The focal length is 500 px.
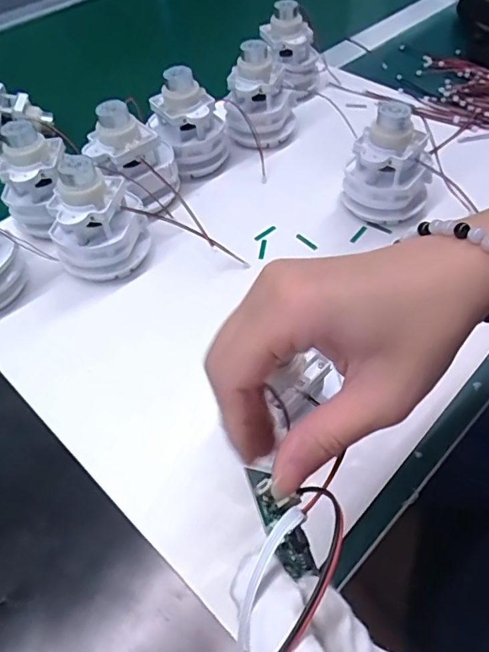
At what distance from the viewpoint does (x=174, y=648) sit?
234 millimetres

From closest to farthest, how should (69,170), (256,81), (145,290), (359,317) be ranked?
(359,317) < (69,170) < (145,290) < (256,81)

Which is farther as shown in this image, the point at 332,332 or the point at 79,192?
the point at 79,192

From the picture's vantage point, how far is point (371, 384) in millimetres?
167

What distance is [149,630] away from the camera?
240mm

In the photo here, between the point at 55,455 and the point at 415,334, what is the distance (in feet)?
0.741

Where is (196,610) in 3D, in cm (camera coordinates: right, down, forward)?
(-2.3, 13.6, 24.1)

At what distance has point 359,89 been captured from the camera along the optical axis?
0.539 metres

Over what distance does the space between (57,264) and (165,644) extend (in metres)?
0.266

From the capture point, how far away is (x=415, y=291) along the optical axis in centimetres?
16.7

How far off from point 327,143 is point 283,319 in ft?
1.161

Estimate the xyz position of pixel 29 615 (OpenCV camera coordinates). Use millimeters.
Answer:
(-105, 142, 251)

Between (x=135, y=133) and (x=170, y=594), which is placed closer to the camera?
(x=170, y=594)

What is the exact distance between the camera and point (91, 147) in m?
0.392

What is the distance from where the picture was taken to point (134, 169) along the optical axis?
1.312 feet

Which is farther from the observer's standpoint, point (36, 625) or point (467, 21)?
point (467, 21)

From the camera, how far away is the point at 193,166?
44.6cm

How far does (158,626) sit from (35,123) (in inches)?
18.35

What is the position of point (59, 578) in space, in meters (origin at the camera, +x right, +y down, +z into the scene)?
(-0.093, 0.128, 0.258)

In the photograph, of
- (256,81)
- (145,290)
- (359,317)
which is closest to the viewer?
(359,317)

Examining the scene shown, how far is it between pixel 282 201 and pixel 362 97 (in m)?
0.196

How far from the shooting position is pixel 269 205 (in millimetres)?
424

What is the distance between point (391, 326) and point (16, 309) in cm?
30.9
